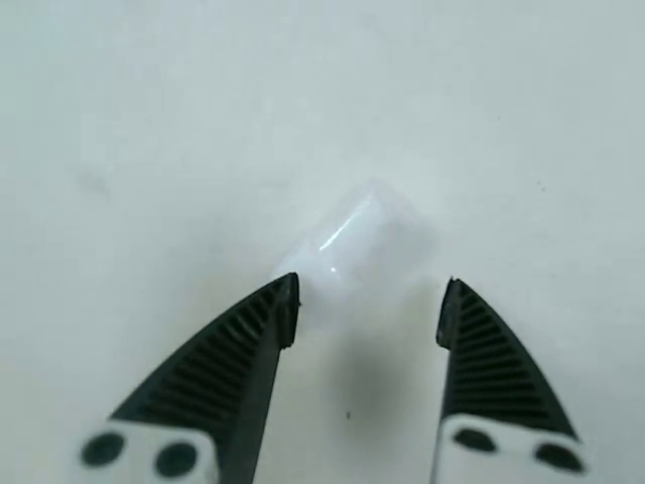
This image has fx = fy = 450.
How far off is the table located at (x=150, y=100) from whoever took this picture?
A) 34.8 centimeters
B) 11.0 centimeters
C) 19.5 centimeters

C)

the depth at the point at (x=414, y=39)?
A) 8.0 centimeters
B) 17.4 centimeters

B)

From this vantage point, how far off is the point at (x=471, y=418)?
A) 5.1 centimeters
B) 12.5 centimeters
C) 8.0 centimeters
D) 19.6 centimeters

C)

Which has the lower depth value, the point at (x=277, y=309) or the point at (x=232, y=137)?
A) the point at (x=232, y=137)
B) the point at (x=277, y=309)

B)

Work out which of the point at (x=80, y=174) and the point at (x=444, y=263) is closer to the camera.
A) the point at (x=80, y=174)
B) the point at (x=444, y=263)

B)

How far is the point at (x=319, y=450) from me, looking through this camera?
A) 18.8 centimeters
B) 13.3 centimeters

A)

